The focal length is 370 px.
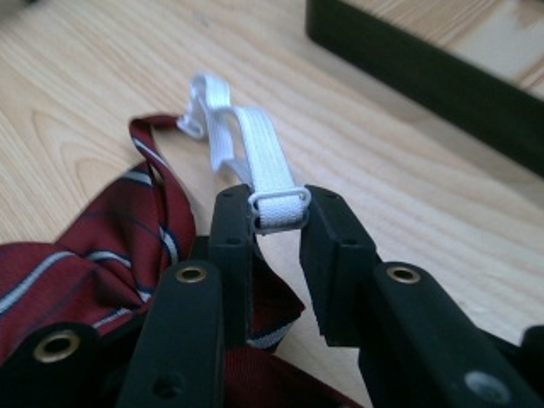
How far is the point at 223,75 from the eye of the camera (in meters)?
0.194

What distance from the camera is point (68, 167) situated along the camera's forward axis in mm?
166

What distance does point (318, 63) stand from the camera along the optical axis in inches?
7.75

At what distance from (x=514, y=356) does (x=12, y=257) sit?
159 mm

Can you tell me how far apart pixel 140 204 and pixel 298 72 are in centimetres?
10.7

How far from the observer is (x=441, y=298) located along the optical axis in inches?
2.61

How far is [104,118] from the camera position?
181 millimetres

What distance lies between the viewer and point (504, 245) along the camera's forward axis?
145 mm

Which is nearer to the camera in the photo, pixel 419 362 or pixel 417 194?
pixel 419 362

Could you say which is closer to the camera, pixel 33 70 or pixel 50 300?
pixel 50 300

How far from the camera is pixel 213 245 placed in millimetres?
76

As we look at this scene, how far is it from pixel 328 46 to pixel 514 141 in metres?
0.098

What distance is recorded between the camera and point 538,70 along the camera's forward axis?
7.02 inches

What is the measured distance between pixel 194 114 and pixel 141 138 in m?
0.027

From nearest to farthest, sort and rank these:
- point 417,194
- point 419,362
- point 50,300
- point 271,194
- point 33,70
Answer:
point 419,362, point 271,194, point 50,300, point 417,194, point 33,70

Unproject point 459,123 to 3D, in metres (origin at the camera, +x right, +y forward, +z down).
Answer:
(0.084, 0.171, -0.036)

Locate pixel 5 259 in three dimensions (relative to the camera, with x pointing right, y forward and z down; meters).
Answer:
(-0.104, 0.137, 0.022)
